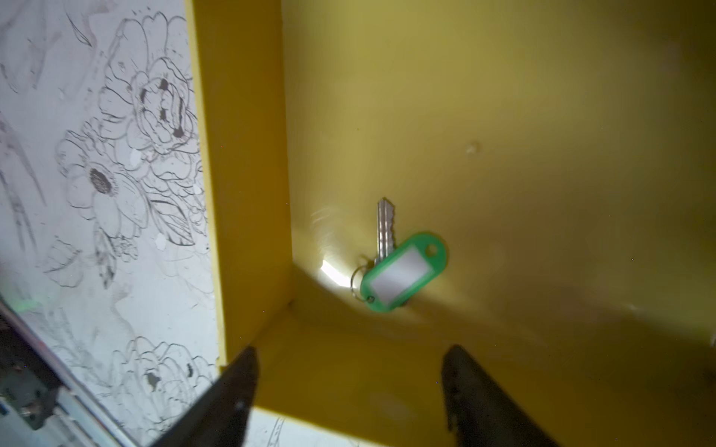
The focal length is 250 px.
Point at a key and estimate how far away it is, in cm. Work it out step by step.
Position in the image: (386, 246)
Endpoints: (384, 259), (387, 200)
Span in the image = √((387 − 384)² + (259 − 200)²) = 59 px
True span ≈ 2.9 cm
Distance from the camera = focal length × true span ÷ span in the image = 250 × 2.9 ÷ 59 = 12.3 cm
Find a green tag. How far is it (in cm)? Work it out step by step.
Position in the image: (416, 263)
Endpoints: (366, 303), (441, 241)
Span in the image = √((441 − 366)² + (303 − 241)²) = 97 px
True span ≈ 5.0 cm
Distance from the camera = focal length × true span ÷ span in the image = 250 × 5.0 ÷ 97 = 12.9 cm
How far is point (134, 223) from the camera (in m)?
0.184
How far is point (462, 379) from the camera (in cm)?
7.5
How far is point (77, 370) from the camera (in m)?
0.235
